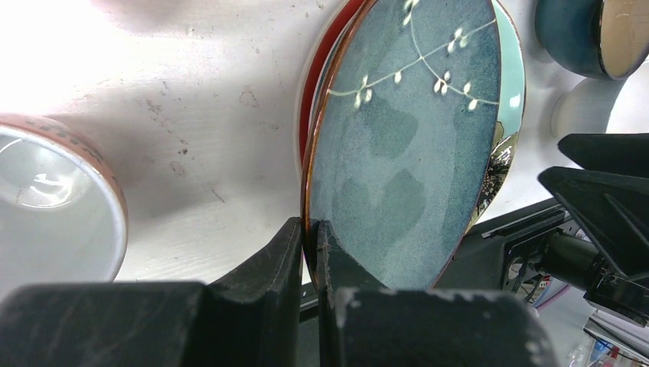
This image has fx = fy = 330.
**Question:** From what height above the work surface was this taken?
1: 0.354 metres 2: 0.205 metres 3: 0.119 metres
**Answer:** 2

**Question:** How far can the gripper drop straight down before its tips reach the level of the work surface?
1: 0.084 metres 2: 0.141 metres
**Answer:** 1

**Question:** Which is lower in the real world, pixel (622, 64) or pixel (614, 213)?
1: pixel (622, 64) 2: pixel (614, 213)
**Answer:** 1

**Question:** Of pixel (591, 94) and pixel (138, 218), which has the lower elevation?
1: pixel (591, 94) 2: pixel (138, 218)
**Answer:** 2

